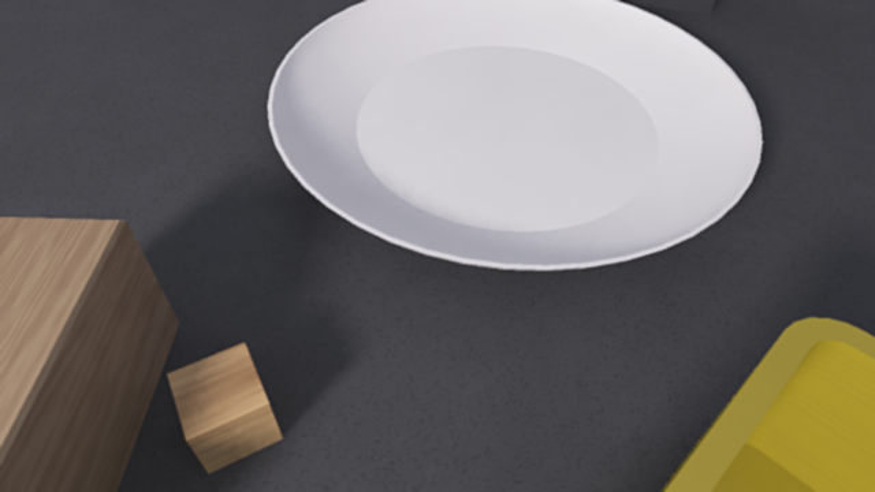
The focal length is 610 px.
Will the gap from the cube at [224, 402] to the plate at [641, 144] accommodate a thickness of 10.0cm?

no

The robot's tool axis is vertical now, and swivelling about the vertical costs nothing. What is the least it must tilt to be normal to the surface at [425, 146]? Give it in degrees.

0°

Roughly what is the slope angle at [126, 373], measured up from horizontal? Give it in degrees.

90°

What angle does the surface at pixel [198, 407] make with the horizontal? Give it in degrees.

0°

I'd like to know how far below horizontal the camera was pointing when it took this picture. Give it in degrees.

48°

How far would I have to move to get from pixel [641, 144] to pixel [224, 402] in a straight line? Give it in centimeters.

25.6cm

